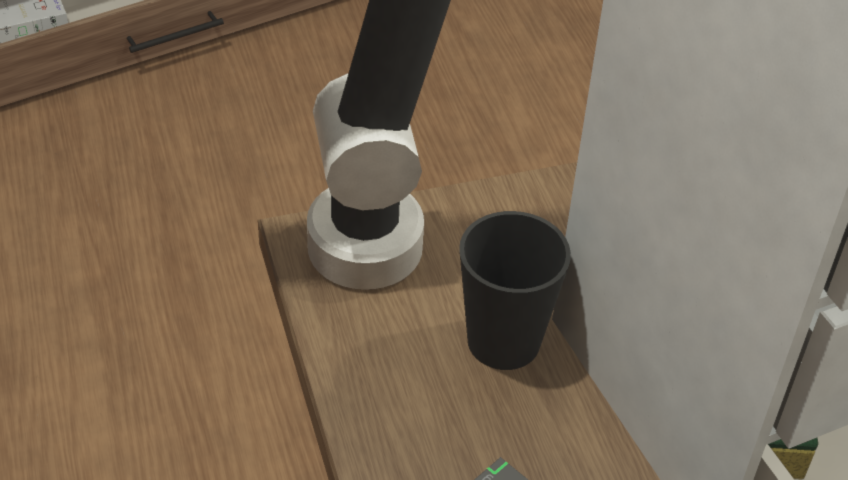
<question>How far is the cup at column 514, row 264 away from point column 488, row 25?
A: 161.8 cm
B: 86.5 cm</question>
<answer>A</answer>
<question>How far is point column 375, row 225 away from point column 566, row 272?
A: 13.3 cm
B: 18.7 cm
C: 26.3 cm
D: 37.0 cm</question>
<answer>A</answer>
<question>How far is point column 778, row 241 away from point column 238, row 55?
A: 36.3 cm
B: 183.5 cm
C: 62.2 cm
D: 106.9 cm</question>
<answer>B</answer>
<question>How far is point column 641, row 333 away from point column 819, row 351?
A: 24.0 cm
B: 35.6 cm
C: 52.8 cm
D: 16.2 cm</question>
<answer>D</answer>
